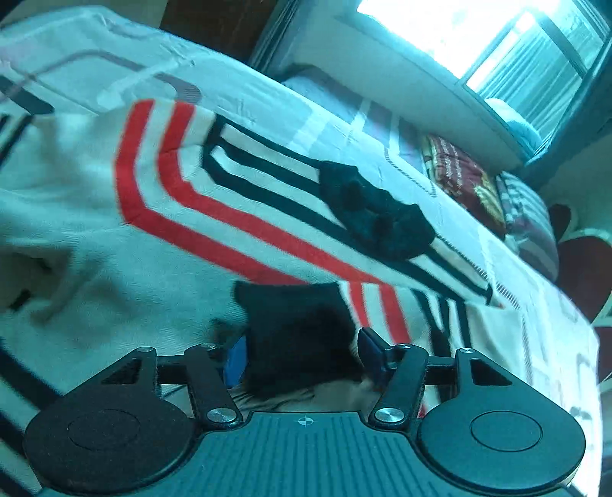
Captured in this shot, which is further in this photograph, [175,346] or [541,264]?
[541,264]

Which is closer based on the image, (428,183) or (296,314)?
(296,314)

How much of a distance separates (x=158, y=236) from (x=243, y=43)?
198.0 cm

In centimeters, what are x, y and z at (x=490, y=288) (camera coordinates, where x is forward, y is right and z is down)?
(33.9, 25.4, 3.4)

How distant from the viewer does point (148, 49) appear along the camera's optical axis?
0.303 m

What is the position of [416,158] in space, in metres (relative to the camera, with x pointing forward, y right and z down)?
(1.333, 0.558, -0.549)

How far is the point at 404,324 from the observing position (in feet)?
0.705

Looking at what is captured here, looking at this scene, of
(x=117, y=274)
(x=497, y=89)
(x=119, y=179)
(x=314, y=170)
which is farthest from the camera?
(x=497, y=89)

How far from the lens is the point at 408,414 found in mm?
62

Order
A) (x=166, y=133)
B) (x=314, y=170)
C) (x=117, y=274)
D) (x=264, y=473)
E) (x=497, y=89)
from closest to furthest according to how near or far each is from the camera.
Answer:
(x=264, y=473) < (x=117, y=274) < (x=166, y=133) < (x=314, y=170) < (x=497, y=89)

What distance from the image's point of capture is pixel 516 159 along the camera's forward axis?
1.559 meters

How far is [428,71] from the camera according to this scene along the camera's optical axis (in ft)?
4.497

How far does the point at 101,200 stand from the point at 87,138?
0.072m

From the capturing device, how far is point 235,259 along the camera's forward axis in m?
0.183

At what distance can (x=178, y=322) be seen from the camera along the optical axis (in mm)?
142

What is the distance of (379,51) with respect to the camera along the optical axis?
135.6 centimetres

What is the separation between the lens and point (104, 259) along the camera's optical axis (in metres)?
0.132

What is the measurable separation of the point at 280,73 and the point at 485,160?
1516 millimetres

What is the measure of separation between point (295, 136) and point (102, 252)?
0.262 m

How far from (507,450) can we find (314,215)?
0.748ft

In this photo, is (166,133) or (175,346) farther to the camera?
(166,133)

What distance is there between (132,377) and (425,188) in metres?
0.452

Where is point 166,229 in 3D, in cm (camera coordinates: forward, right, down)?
(16.8, -9.2, -2.3)
